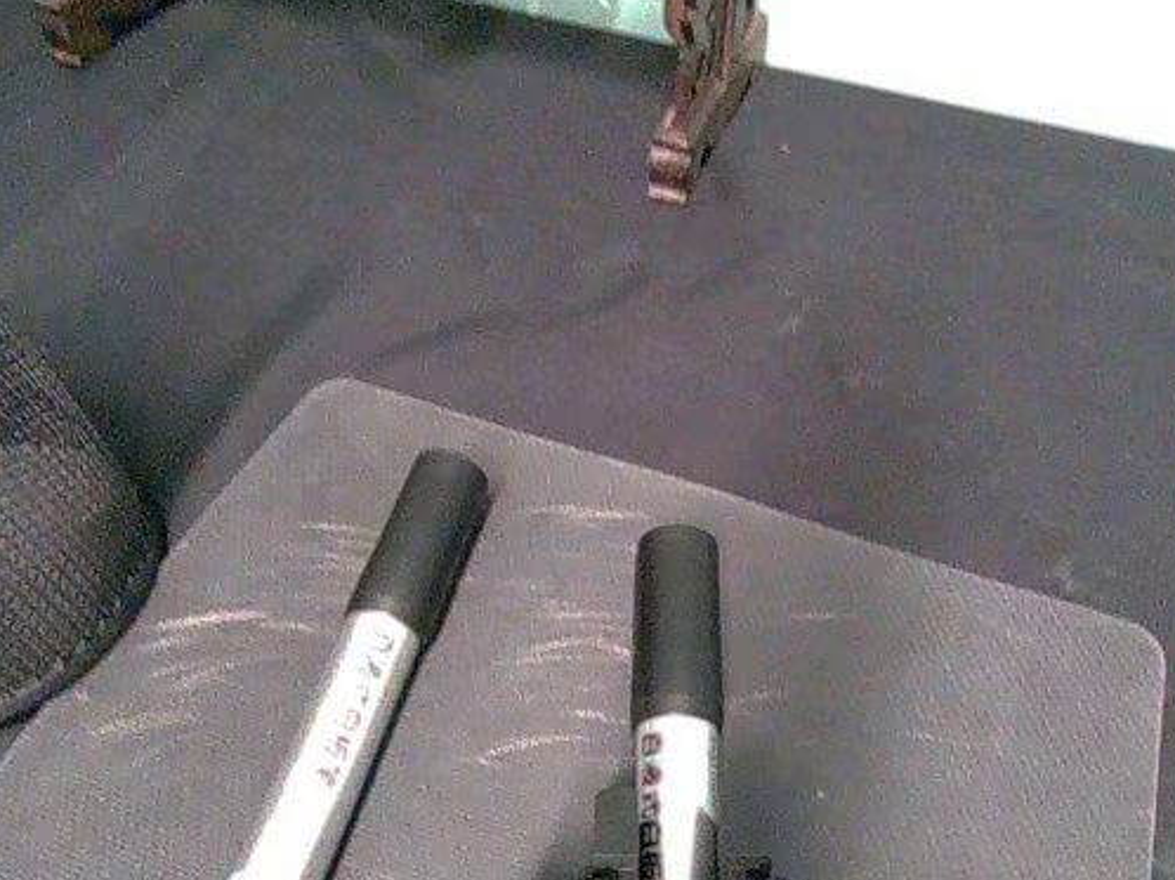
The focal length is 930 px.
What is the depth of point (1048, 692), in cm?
20.8
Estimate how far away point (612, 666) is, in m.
0.212
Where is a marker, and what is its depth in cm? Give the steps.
Location: (407, 586)
Opposite edges: (286, 761), (359, 794)
Apparent size = √((359 - 286)² + (794 - 761)²) = 80 px
Physical size ≈ 1.6 cm
Depth = focal length · physical size / apparent size = 930 · 1.6 / 80 = 18.6 cm
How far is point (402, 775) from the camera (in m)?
0.197
